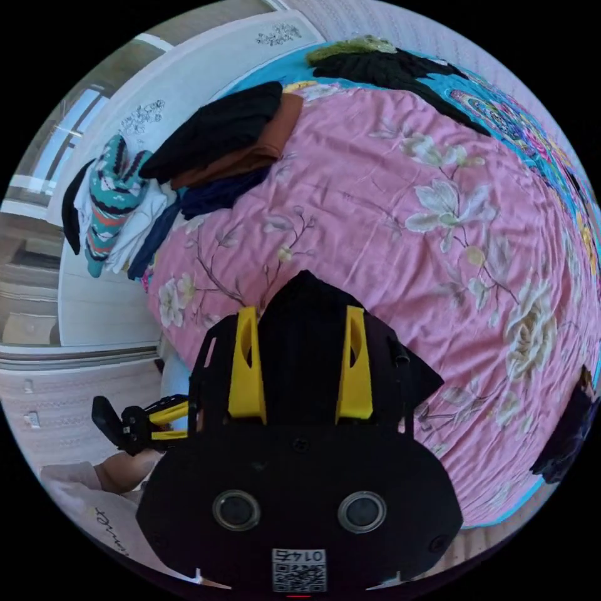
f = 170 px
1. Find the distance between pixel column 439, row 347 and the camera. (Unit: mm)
237 mm.
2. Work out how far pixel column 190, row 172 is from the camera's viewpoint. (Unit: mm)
It's about 329 mm away.
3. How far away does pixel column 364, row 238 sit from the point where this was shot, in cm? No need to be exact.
I'd estimate 28 cm.
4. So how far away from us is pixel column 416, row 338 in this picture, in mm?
I'd say 250 mm.
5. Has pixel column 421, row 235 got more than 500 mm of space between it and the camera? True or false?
False
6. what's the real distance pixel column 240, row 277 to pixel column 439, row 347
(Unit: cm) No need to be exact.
They're about 40 cm apart.
